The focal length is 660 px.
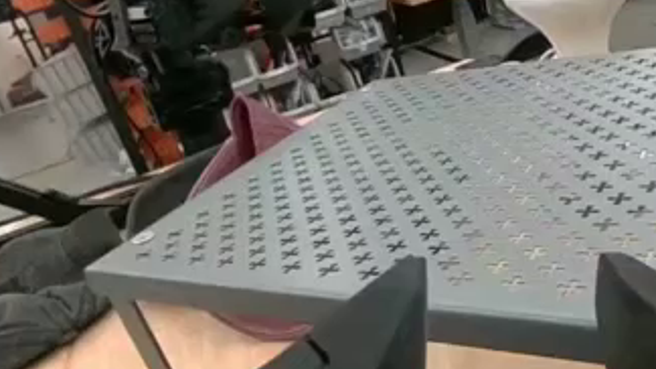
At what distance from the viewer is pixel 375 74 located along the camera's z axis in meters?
2.436

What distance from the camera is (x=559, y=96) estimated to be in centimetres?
27.7

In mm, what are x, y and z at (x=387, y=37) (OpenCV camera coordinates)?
(232, -555, 2454)

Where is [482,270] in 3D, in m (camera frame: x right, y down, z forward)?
(0.042, 0.023, 0.173)

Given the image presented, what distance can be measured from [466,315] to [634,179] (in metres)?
0.075

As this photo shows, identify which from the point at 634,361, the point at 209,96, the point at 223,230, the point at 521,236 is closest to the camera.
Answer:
the point at 634,361

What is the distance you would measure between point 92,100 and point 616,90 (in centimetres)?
271.7

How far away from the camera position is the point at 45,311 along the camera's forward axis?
0.560 metres

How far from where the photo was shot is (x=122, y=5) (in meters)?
0.540

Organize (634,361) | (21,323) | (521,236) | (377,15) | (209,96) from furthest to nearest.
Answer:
(377,15) → (209,96) → (21,323) → (521,236) → (634,361)

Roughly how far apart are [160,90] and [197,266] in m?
0.478

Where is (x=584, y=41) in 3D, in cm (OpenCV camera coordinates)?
(16.7, -9.3, 40.2)

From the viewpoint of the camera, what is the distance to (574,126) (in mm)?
241

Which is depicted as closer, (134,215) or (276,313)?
(276,313)

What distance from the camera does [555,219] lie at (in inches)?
7.23

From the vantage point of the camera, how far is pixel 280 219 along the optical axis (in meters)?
0.257

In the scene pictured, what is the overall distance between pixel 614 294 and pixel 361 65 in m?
2.393

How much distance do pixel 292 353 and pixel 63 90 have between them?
2.932 meters

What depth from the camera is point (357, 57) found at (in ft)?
7.897

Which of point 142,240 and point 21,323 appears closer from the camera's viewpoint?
point 142,240

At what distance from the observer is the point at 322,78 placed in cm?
251.2

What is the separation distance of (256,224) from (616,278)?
18.5cm
